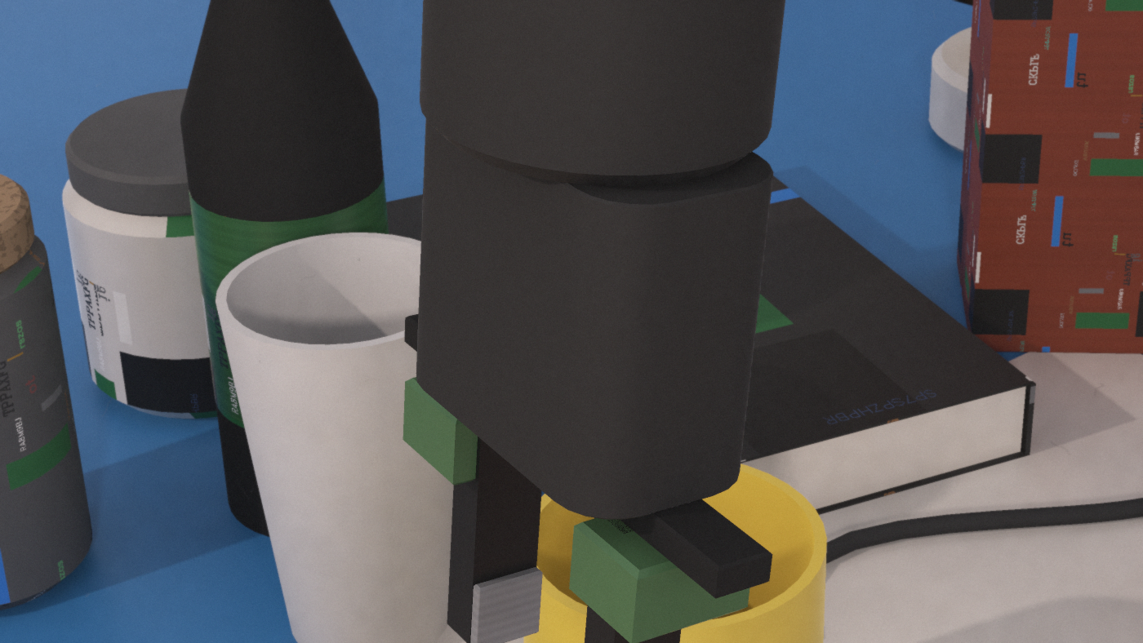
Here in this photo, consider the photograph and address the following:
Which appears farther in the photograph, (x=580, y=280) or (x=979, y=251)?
(x=979, y=251)

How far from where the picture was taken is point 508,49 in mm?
322

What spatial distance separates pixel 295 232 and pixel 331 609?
112 mm

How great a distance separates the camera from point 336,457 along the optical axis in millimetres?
602

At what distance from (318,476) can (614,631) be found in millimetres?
254

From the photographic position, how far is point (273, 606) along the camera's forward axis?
2.208ft

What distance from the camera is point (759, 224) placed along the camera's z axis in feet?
1.112

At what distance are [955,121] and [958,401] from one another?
0.258m

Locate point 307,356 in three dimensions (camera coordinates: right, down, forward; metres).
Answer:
(-0.071, 0.009, 0.583)

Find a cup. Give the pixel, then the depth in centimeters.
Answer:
[340,436], 59.8 centimeters

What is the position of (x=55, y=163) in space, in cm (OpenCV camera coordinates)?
(-22.9, -7.0, 96.7)

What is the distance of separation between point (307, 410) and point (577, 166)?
28.2cm

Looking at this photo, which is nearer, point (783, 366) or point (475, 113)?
point (475, 113)

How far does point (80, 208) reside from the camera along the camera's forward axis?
0.747 m

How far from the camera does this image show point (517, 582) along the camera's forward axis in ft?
1.337

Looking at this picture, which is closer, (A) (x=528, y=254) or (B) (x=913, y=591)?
(A) (x=528, y=254)

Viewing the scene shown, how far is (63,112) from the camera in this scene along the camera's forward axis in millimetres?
1018

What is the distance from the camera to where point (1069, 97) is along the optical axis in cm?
74.6
